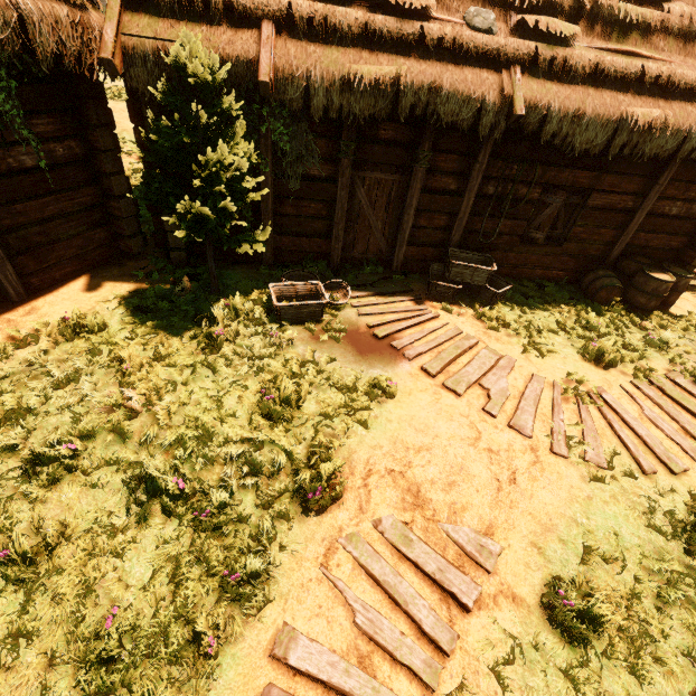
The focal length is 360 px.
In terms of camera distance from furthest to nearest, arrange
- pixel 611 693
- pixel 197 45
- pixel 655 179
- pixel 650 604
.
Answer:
pixel 655 179 → pixel 197 45 → pixel 650 604 → pixel 611 693

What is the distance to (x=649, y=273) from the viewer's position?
770cm

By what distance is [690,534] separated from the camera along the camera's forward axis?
4.19 meters

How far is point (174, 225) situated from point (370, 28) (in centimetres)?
463

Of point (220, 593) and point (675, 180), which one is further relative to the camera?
point (675, 180)

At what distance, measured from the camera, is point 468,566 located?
401cm

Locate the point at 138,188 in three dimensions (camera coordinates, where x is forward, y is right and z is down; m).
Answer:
(9.79, -5.77, -4.38)

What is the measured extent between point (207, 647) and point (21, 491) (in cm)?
262

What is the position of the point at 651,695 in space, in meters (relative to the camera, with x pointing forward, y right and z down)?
(3.34, 2.80, 3.21)

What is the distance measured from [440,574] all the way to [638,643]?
196 centimetres

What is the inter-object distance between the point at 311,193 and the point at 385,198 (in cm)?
150

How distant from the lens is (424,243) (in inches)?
309

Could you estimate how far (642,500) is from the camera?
456 centimetres

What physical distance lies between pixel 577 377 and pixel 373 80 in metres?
5.86

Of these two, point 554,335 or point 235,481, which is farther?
point 554,335

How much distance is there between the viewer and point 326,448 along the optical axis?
4.57 meters

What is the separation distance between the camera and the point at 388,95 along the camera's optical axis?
5696 mm

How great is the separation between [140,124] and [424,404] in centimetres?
651

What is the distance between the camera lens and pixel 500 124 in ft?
19.9

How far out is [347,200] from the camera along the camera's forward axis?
23.0 feet

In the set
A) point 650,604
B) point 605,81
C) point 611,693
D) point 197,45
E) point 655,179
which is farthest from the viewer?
point 655,179

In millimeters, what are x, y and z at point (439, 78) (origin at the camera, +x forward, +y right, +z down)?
(5690, 1450, -4292)

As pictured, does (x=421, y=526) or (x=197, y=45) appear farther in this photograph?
(x=197, y=45)
